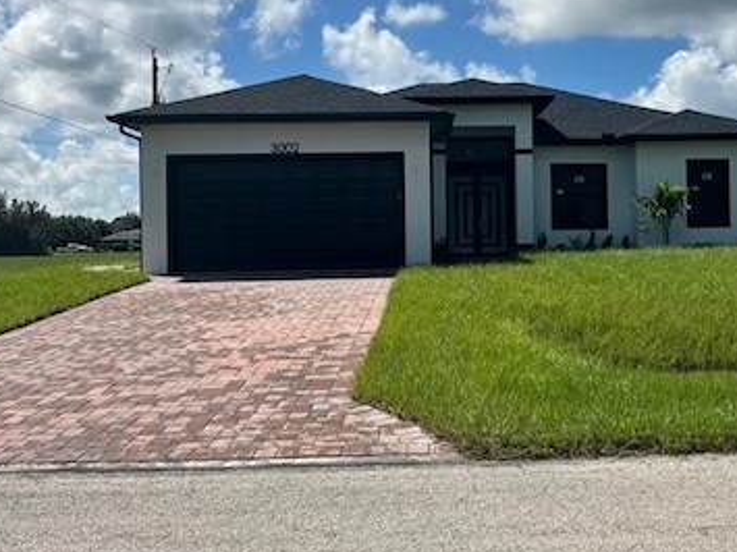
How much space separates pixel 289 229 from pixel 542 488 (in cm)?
1303

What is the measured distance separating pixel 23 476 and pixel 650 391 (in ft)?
15.3

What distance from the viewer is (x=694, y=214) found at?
21262mm

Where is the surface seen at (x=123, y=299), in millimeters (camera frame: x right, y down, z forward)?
(-3955, 359, 13970)

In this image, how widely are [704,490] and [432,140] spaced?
15555 mm

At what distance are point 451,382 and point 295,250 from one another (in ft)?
35.0

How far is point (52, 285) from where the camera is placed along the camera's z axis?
15.2 metres

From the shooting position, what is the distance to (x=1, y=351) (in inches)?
394

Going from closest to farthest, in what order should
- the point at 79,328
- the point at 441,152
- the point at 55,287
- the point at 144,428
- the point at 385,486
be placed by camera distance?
the point at 385,486
the point at 144,428
the point at 79,328
the point at 55,287
the point at 441,152

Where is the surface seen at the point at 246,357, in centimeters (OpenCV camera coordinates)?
(-128, 86, 902)

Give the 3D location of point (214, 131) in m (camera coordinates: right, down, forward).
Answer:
(-3.17, -3.04, 17.35)

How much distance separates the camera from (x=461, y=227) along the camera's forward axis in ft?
67.4

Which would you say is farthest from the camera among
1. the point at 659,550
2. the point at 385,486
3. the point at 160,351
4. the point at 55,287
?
the point at 55,287

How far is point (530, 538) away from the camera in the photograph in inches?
161

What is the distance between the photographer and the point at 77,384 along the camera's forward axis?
26.8 ft

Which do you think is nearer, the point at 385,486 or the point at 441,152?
the point at 385,486

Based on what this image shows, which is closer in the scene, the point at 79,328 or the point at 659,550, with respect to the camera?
the point at 659,550

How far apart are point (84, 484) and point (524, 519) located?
277 cm

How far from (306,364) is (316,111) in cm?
951

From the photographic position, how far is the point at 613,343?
8.85 metres

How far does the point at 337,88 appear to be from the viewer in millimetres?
18556

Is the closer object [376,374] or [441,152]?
[376,374]

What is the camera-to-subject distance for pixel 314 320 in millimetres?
11138
